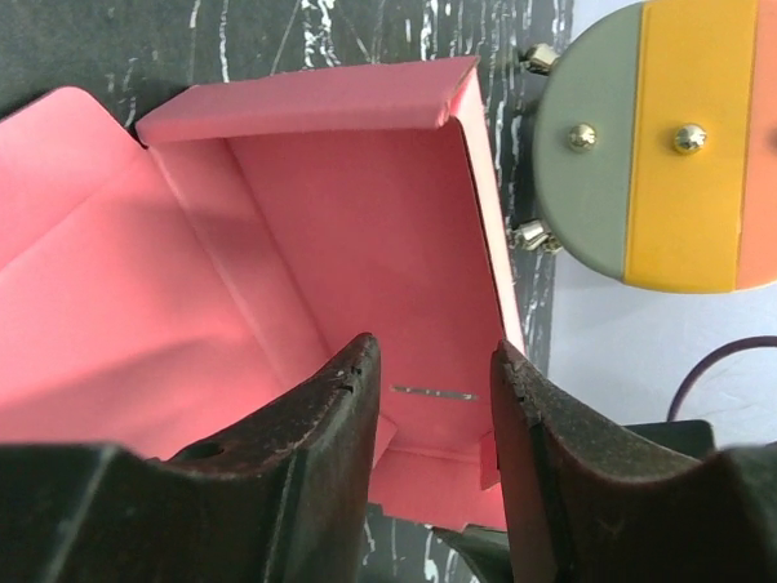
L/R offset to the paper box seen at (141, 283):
left: 7 cm
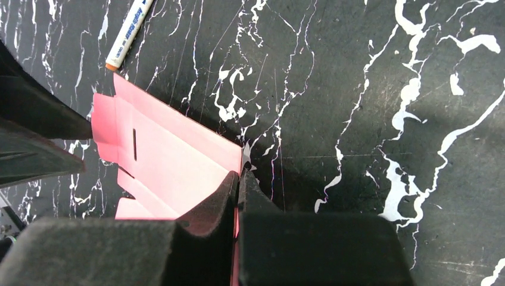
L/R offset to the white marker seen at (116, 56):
left: 13 cm
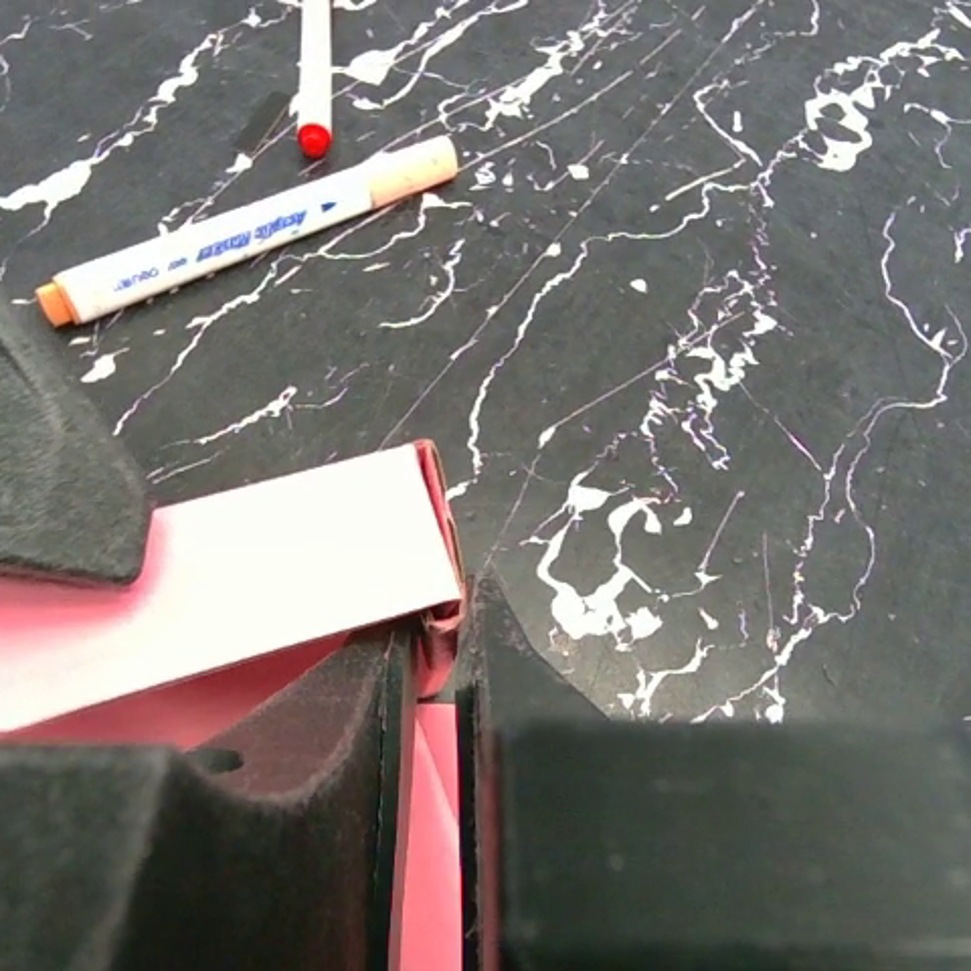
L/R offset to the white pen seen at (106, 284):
left: 9 cm
